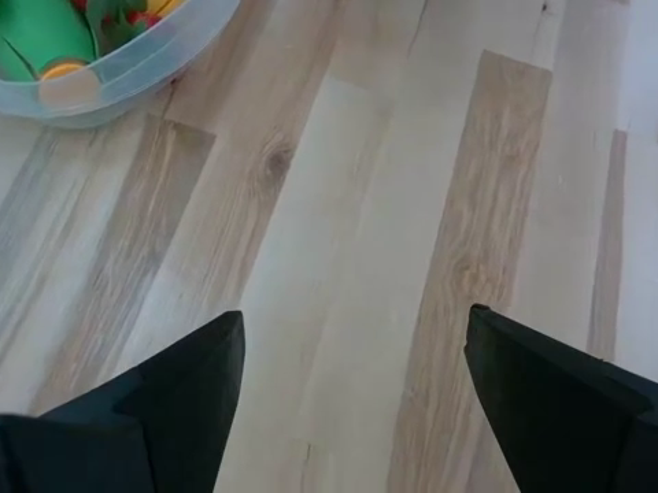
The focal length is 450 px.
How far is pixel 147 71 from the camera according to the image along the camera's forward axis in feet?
0.668

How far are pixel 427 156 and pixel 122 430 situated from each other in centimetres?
23.1

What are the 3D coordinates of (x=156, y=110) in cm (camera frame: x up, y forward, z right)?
(7.6, 24.4, -9.6)

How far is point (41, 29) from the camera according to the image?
0.192 m

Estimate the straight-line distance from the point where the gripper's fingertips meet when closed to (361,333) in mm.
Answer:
116

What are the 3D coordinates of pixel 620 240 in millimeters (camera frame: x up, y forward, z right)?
(3, 256, 165)

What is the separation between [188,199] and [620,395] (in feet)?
0.684

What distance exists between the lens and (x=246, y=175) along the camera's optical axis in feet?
0.785

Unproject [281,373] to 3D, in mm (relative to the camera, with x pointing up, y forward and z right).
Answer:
(-61, 212, -23)

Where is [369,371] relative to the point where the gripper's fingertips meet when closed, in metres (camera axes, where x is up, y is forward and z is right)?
(-0.041, 0.108, 0.014)

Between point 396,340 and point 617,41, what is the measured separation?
0.824 feet

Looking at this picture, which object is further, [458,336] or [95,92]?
[458,336]

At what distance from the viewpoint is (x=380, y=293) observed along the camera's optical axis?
0.754 ft

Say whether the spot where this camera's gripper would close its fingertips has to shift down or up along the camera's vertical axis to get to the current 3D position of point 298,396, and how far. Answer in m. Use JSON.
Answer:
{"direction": "down", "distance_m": 0.051}

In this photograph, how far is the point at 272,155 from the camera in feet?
0.802

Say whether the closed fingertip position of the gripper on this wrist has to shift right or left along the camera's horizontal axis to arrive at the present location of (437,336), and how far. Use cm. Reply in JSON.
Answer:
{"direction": "right", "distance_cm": 4.9}

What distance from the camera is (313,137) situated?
0.823ft

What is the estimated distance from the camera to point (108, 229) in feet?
0.726

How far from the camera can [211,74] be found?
25.5cm

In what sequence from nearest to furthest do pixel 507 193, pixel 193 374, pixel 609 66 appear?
pixel 193 374 → pixel 507 193 → pixel 609 66

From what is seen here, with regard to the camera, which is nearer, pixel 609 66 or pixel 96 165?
pixel 96 165

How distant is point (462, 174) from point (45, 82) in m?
0.214

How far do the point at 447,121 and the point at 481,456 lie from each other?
0.597 ft

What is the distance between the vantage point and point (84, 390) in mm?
199

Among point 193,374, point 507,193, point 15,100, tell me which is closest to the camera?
point 193,374

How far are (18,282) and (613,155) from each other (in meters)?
0.336

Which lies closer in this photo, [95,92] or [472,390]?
[95,92]
